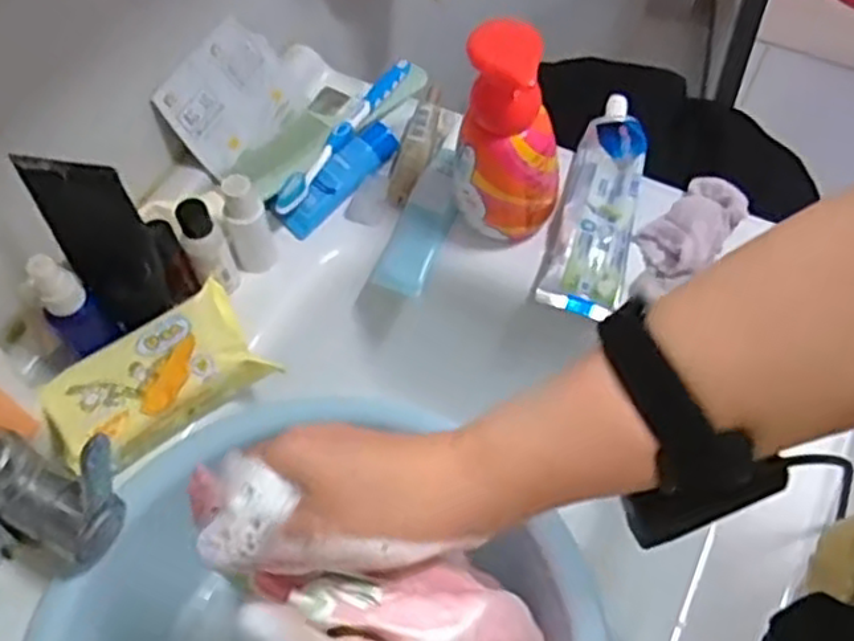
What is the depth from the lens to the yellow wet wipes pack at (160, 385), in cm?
52.7
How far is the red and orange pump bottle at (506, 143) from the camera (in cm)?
55.5
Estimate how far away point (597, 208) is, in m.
0.597
